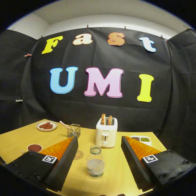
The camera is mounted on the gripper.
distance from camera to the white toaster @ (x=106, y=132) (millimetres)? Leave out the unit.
433
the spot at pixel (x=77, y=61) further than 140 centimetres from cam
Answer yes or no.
No.
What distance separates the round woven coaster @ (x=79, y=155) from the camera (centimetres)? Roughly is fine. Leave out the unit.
34
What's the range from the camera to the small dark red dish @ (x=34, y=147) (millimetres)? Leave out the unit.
265
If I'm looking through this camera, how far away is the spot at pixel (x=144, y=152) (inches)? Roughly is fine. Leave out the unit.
3
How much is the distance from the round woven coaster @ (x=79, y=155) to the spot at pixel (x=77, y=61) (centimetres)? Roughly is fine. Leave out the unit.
90
